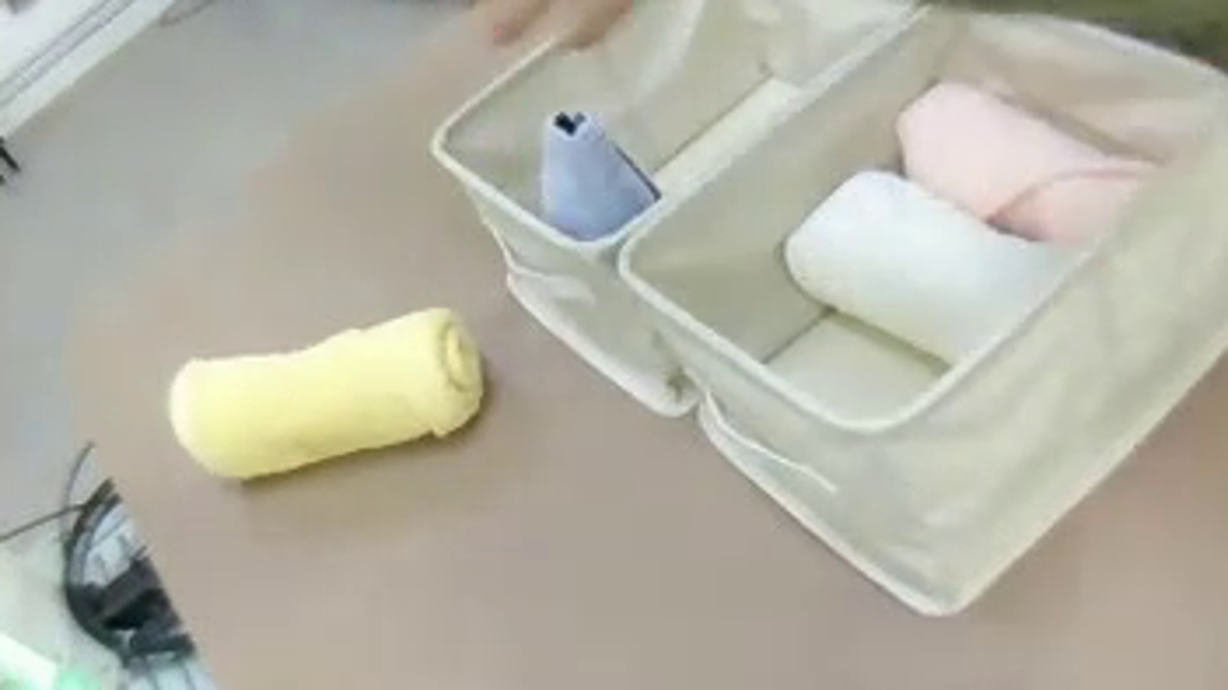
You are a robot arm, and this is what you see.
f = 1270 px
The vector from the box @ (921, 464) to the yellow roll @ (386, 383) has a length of 38.6 cm.
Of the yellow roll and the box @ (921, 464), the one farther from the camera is the yellow roll.
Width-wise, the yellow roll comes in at 7.5 cm.
